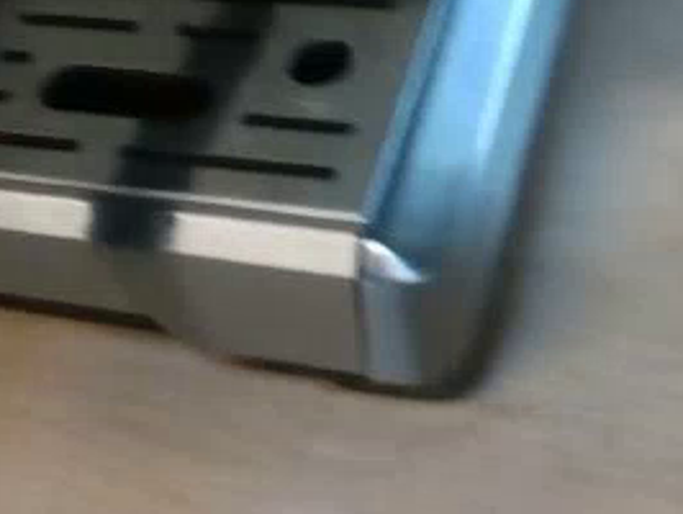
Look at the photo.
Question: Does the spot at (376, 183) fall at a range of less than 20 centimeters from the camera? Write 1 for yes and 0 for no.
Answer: 0

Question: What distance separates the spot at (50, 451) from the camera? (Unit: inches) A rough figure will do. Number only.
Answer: 18

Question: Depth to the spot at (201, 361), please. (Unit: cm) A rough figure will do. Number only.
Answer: 46

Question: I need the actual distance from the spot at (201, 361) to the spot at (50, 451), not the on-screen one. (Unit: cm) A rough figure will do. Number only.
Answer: 5

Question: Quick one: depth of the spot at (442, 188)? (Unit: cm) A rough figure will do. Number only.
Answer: 42

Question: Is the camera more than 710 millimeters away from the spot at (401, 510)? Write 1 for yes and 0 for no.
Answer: 0

